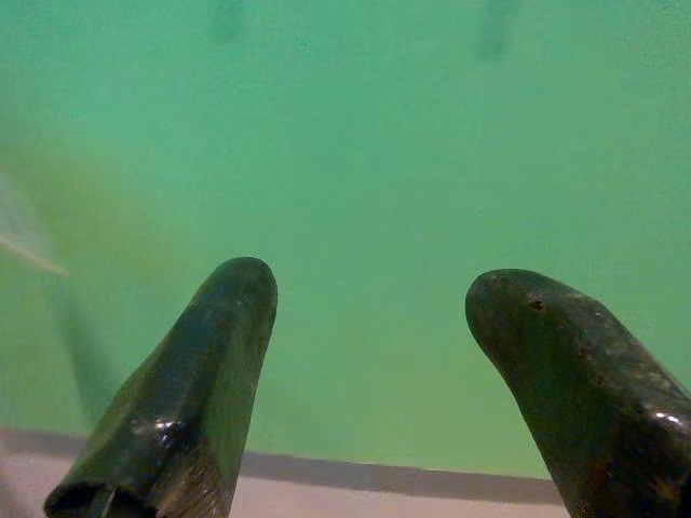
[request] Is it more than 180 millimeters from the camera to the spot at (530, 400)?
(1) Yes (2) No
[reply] 2
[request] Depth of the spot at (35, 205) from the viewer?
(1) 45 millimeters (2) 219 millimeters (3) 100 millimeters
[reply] 2
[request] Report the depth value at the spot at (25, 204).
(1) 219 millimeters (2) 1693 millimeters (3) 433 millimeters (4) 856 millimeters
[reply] 1
